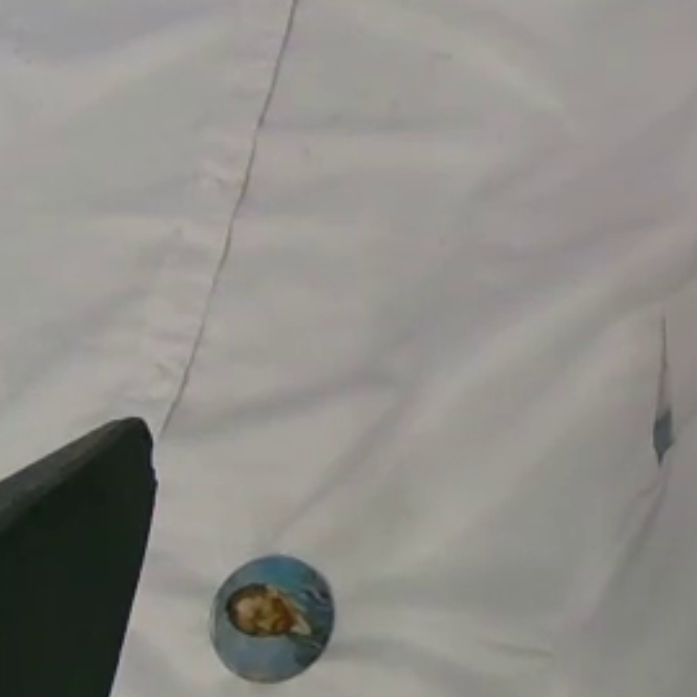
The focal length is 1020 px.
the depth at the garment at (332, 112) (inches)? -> It's 16.5 in away.
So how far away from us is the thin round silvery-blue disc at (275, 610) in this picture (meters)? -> Its depth is about 0.352 m.
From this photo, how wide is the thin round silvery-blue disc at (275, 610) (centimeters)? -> About 4.3 cm across.
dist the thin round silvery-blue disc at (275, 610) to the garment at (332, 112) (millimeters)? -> Somewhere around 199 mm.
